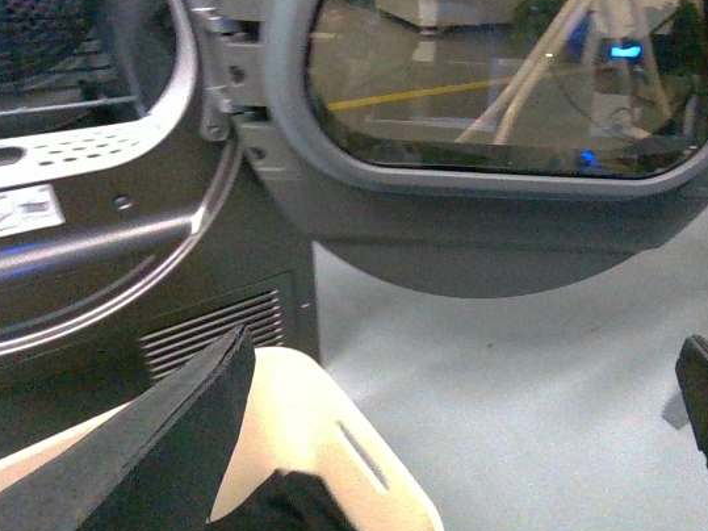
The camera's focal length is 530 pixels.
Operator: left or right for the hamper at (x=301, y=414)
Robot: Left
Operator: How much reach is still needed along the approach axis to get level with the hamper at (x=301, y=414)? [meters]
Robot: Approx. 0.280 m
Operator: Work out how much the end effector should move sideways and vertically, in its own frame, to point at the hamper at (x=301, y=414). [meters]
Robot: 0.117 m left, then 0.323 m down
